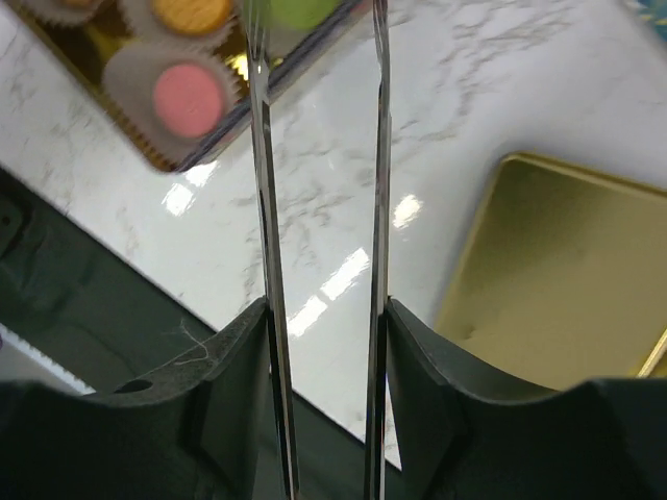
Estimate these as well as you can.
Estimate how far the gold tray at [557, 297] sits to the left or right of the gripper tips. Give it in cm. -> 16.6 centimetres right
Please report the left/right offset of the round orange cookie at [191, 18] from the gripper. Give it in cm. -> 8.0 centimetres left
I need to line up with the pink cookie at [189, 101]. How far sideways, in cm? -> 8.7 centimetres left
How far away along the pointing direction is the pink cookie at [189, 101] from the gripper fingertips, in cm? -> roughly 15.8 centimetres
After going 8.1 centimetres forward, am I still short of the round orange cookie at [191, 18]? -> yes
